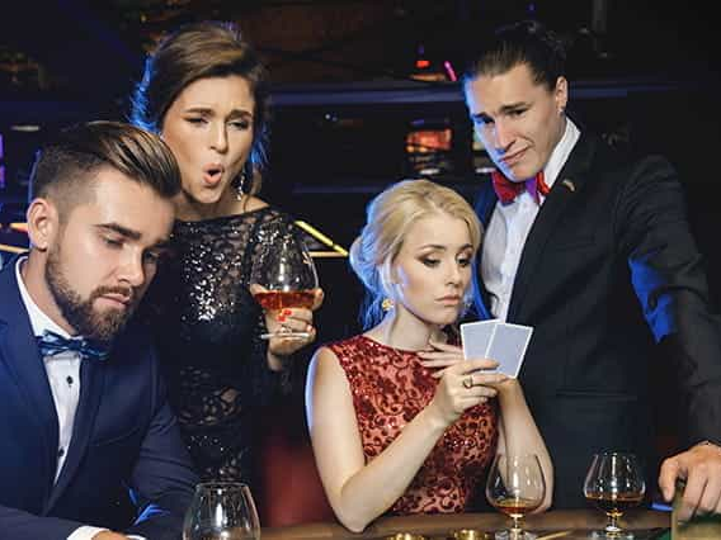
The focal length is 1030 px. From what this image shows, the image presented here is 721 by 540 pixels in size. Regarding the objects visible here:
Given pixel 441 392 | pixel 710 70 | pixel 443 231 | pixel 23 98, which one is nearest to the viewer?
pixel 441 392

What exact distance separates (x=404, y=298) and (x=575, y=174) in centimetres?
52

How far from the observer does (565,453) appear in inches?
97.8

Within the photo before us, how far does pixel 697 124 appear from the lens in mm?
6585

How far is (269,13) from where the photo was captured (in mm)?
13214

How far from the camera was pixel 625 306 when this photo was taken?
8.36 ft

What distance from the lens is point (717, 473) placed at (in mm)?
1780

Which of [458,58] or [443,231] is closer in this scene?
[443,231]

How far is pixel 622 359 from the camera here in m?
2.52

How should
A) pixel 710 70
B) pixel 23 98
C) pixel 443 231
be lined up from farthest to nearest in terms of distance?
pixel 23 98, pixel 710 70, pixel 443 231

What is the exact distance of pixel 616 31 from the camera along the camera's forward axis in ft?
21.7

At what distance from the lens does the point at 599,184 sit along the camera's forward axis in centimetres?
255

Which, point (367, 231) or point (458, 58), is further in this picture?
point (458, 58)

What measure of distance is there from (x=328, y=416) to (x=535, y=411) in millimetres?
534

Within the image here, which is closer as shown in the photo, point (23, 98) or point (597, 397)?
point (597, 397)

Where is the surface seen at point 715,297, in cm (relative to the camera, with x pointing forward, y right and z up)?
(678, 228, -18)

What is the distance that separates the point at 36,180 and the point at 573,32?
15.4 ft

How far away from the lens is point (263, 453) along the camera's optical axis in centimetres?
256

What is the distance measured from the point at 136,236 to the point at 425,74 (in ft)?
28.1

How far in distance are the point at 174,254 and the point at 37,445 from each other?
70cm

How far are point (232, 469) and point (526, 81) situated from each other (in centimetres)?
117

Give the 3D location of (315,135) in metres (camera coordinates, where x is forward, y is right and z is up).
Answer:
(12.01, -0.53, 1.58)

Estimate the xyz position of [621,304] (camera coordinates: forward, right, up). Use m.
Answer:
(2.54, 0.63, -0.08)
